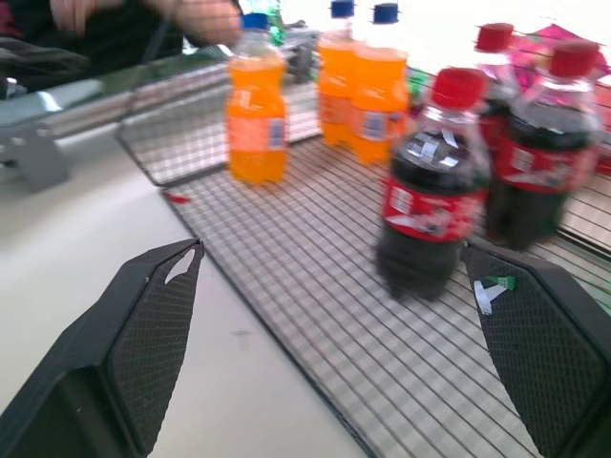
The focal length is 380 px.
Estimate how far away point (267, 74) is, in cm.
35.6
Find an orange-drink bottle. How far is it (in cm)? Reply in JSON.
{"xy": [380, 97], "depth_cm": 38.2}
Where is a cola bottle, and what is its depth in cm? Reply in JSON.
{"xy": [548, 156], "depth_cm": 25.4}
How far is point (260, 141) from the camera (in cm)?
37.2
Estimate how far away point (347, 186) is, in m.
0.41
